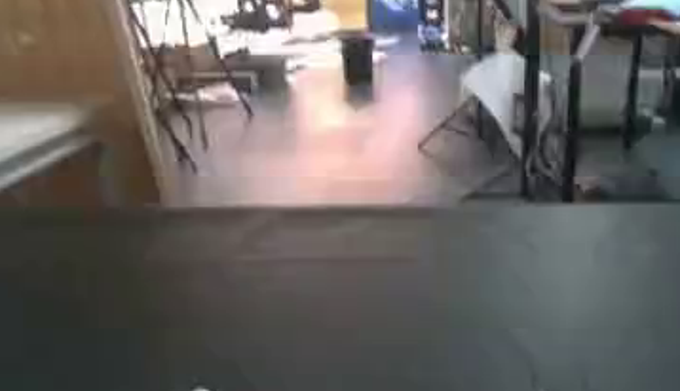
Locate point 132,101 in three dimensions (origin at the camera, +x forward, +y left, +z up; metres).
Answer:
(1.126, 0.358, 0.159)

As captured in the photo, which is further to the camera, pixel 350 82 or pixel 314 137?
pixel 350 82

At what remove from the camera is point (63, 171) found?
114.9 cm

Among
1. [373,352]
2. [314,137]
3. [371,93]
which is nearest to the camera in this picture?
[373,352]

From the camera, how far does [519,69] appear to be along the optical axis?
3.43 m

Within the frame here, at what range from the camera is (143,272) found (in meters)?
0.52

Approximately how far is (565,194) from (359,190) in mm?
1043

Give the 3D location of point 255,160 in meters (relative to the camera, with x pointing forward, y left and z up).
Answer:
(3.626, 0.474, 0.191)

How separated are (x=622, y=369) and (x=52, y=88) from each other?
4.397 ft

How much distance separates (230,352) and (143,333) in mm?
72

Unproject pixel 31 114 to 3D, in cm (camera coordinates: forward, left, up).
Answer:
(117.4, 55.1, 14.1)

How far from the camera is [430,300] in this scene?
424 millimetres

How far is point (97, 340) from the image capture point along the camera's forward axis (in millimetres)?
426

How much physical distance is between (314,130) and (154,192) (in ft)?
9.69

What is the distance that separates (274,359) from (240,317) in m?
0.06

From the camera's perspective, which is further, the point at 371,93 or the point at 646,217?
the point at 371,93

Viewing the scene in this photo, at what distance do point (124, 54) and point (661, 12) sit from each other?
1363mm

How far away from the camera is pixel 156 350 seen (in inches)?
16.04

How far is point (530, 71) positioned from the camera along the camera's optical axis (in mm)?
2251

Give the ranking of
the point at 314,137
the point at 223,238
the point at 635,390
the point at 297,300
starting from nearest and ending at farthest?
the point at 635,390 → the point at 297,300 → the point at 223,238 → the point at 314,137

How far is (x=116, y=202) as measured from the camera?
1296 millimetres

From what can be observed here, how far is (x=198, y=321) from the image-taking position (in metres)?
0.43

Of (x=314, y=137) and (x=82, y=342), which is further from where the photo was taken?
(x=314, y=137)
